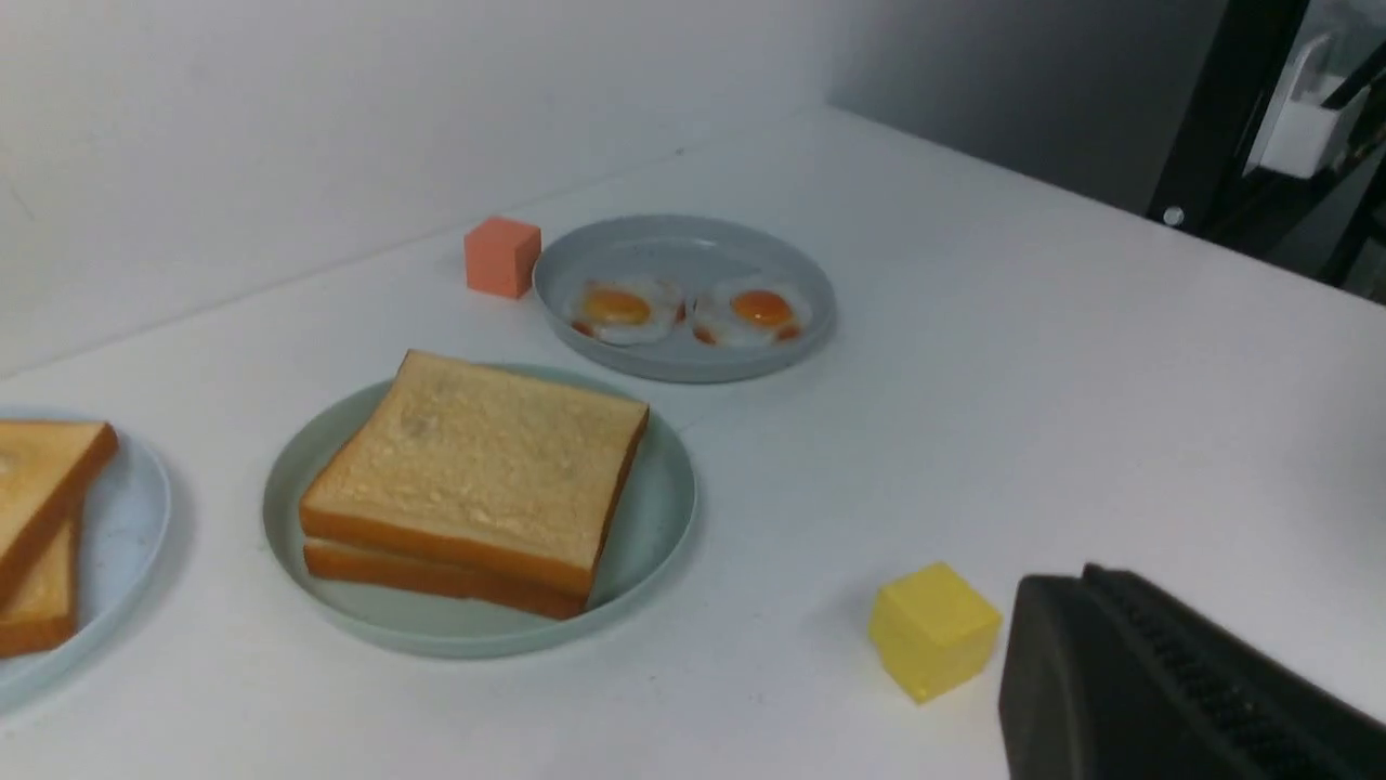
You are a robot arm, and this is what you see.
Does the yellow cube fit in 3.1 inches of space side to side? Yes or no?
Yes.
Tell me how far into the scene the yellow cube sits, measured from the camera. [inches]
14.5 inches.
